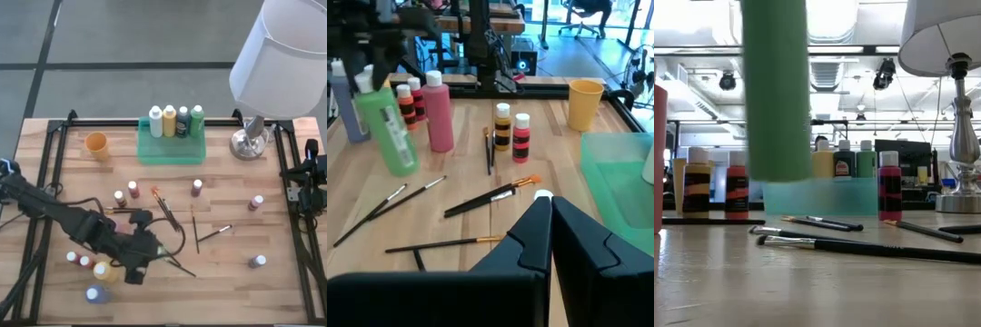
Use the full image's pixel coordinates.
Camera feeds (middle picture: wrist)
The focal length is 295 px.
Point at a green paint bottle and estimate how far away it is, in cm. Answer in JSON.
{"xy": [393, 132], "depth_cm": 42.9}
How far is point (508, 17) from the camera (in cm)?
166.4
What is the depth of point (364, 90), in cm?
39.7
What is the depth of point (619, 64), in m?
3.678
